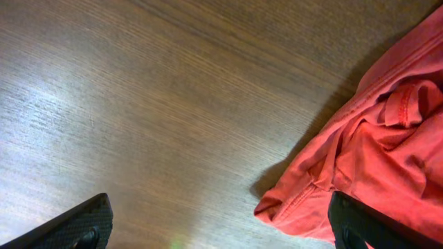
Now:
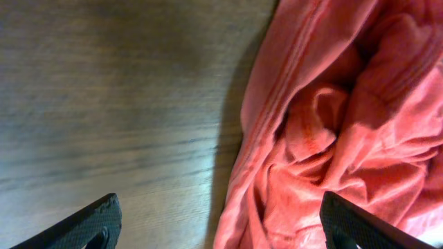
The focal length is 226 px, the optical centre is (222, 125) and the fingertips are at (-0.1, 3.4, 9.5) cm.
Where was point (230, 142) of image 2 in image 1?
[345, 94]
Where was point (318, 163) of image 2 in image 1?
[399, 133]
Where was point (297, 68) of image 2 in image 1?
[419, 60]
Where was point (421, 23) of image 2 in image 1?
out of view
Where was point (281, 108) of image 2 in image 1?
[394, 79]
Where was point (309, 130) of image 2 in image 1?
[406, 100]
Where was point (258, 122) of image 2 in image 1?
[373, 84]
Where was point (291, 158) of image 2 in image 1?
[380, 120]
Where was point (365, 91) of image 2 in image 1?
out of view
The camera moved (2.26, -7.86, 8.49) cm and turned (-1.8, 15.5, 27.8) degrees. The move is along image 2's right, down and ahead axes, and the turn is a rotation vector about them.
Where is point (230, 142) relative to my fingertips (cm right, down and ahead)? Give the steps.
Match in image 1: (345, 94)
Lens distortion: small
Corrected for the turn = (345, 94) rotated by (1.8, -15.5, -27.8) degrees = (250, 54)
Disparity in y = 54 - 142 = -88 px
Pixels from centre = 54 - 125 = -71 px
Depth = (focal length * move down - pixels from centre * move ahead) / disparity = (226 * (-7.86) - (-71) * 8.49) / (-88) = (-1776.36 - (-602.79)) / (-88) = -1173.57 / (-88) = 13.3 cm
Right of the camera = (x - centre x) * depth / focal length = (230 - 222) * 13.3 / 226 = 0.5 cm
Down from the camera = (y - centre y) * depth / focal length = (142 - 125) * 13.3 / 226 = 1.0 cm
From the fingertips = (right, down, depth) - fingertips = (0.5, 1.0, 13.3) - (-0.1, 3.4, 9.5) = (0.6, -2.4, 3.8) cm
Would closing now pinch that exact spot? no
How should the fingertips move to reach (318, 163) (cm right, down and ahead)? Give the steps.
Match in image 1: (399, 133)
Lens distortion: small
Corrected for the turn = (399, 133) rotated by (1.8, -15.5, -27.8) degrees = (303, 67)
Disparity in y = 67 - 163 = -96 px
Pixels from centre = 67 - 125 = -58 px
Depth = (focal length * move down - pixels from centre * move ahead) / disparity = (226 * (-7.86) - (-58) * 8.49) / (-96) = (-1776.36 - (-492.42)) / (-96) = -1283.94 / (-96) = 13.4 cm
Right of the camera = (x - centre x) * depth / focal length = (318 - 222) * 13.4 / 226 = 5.7 cm
Down from the camera = (y - centre y) * depth / focal length = (163 - 125) * 13.4 / 226 = 2.3 cm
From the fingertips = (right, down, depth) - fingertips = (5.7, 2.3, 13.4) - (-0.1, 3.4, 9.5) = (5.8, -1.1, 3.9) cm
Would closing now pinch that exact spot? no
